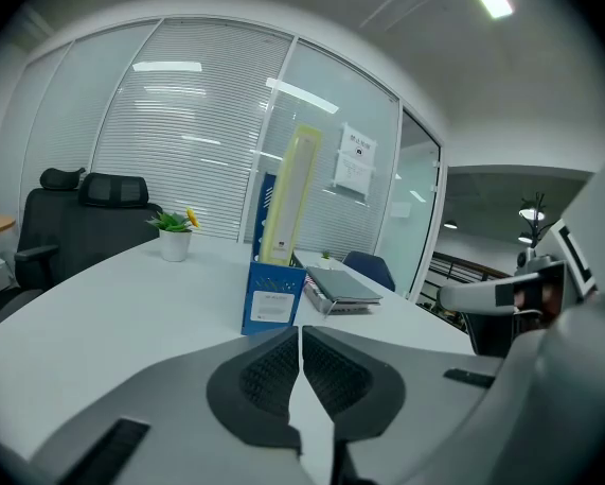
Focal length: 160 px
For this image, determine the depth of the surface at <277, 131>.
1. 26.7 cm 2. 14.9 cm 3. 85.8 cm 4. 47.9 cm
Answer: 3
Who's closer to the camera, the surface at <342, 239> or the surface at <247, 245>?
1. the surface at <342, 239> 2. the surface at <247, 245>
Answer: 2
I'd like the distance from the camera to the surface at <260, 159>.
1. 85.9 cm 2. 47.9 cm 3. 153.9 cm
Answer: 1
Distance, the surface at <277, 131> to the surface at <260, 159>?
1. 21.5 cm 2. 32.9 cm 3. 9.2 cm 4. 14.0 cm
Answer: 1
Does the surface at <307, 259> lie farther from the camera than the surface at <202, 275>?
1. Yes 2. No
Answer: 1
From this vantage point, how far off is the surface at <297, 205>?
1. 10.5 cm 2. 21.1 cm 3. 85.8 cm 4. 42.6 cm
Answer: 2
how far away is the surface at <202, 275> from the surface at <297, 205>
1. 49.1 cm 2. 97.8 cm 3. 69.3 cm 4. 34.7 cm
Answer: 4
how far is it the surface at <342, 239> to the surface at <307, 259>
1. 15.3 cm 2. 44.1 cm 3. 26.0 cm 4. 74.8 cm
Answer: 2
